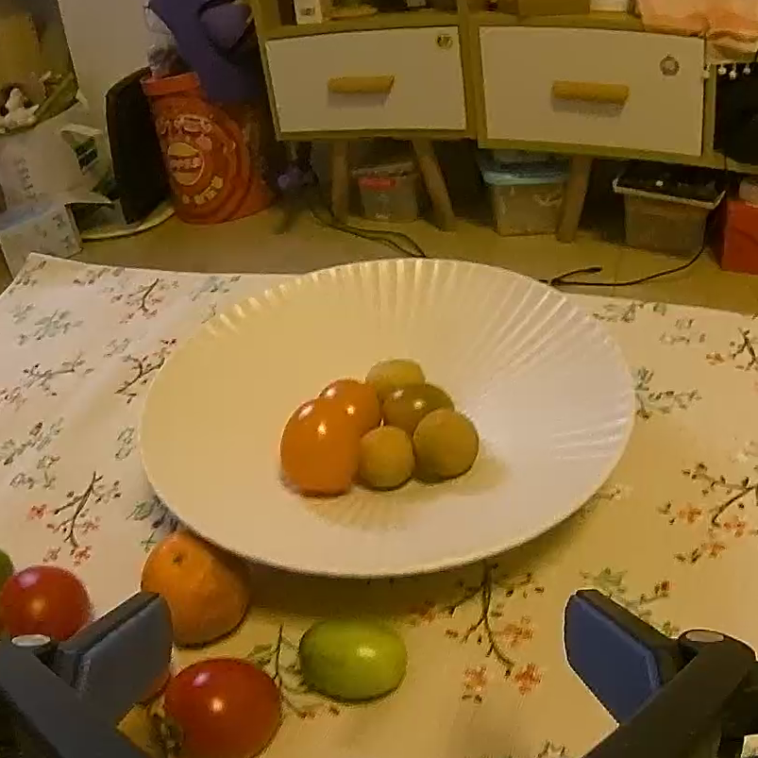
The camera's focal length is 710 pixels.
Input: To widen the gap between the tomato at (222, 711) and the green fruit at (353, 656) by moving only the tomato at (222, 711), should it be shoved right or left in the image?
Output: left
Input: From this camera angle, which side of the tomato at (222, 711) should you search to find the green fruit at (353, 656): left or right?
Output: right
